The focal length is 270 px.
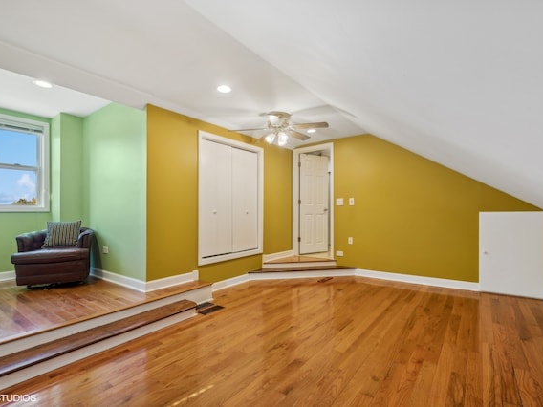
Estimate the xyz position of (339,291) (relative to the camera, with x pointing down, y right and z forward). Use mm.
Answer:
(1298, 999, 4005)

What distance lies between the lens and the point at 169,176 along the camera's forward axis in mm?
3537

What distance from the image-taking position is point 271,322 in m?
2.94

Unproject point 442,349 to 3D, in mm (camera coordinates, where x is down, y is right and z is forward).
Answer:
(1260, 1472, 2387)

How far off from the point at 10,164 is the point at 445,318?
246 inches

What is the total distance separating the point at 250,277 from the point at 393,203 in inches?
107

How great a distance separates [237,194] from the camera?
4503 millimetres

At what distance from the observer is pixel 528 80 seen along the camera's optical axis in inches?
26.5

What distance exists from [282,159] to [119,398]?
4488 millimetres

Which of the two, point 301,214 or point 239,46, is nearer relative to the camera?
point 239,46

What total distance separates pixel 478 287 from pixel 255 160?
3901 mm

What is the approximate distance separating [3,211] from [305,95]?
15.1 feet

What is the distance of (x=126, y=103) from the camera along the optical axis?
10.5ft

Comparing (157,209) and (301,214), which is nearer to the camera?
(157,209)

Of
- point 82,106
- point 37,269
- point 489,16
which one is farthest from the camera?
point 82,106

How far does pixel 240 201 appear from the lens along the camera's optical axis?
14.9 ft

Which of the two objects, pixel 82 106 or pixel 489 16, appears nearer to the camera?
pixel 489 16

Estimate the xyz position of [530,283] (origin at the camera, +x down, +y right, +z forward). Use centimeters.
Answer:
(106, 343, 370)

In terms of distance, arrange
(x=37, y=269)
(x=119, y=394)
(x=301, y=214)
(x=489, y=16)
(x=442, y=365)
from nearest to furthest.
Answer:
(x=489, y=16) → (x=119, y=394) → (x=442, y=365) → (x=37, y=269) → (x=301, y=214)

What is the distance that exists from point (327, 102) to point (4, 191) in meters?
4.81

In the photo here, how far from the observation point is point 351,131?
4684 millimetres

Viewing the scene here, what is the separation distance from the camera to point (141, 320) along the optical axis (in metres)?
2.68

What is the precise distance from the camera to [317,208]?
589cm
